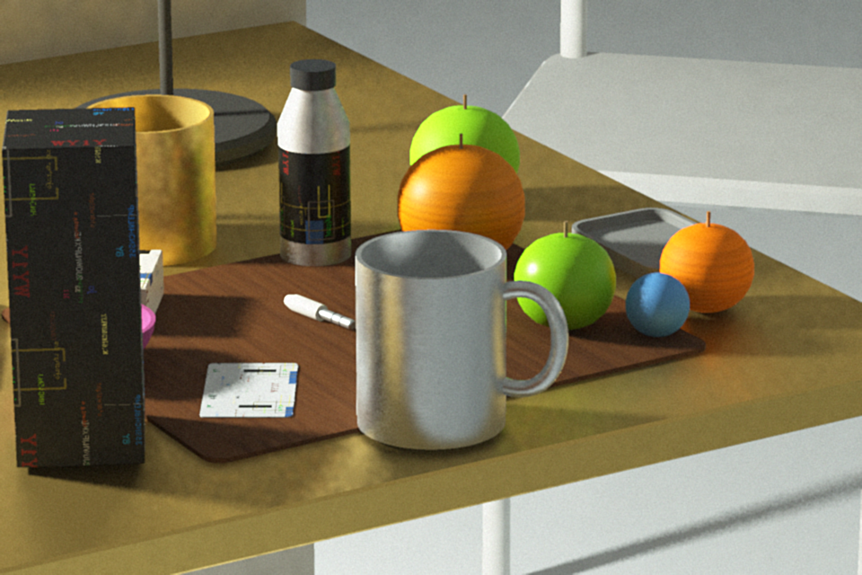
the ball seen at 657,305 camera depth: 2.08 meters
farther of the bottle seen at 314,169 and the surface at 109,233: the bottle seen at 314,169
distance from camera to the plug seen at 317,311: 2.13 meters
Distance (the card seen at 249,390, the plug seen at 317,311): 0.12 meters
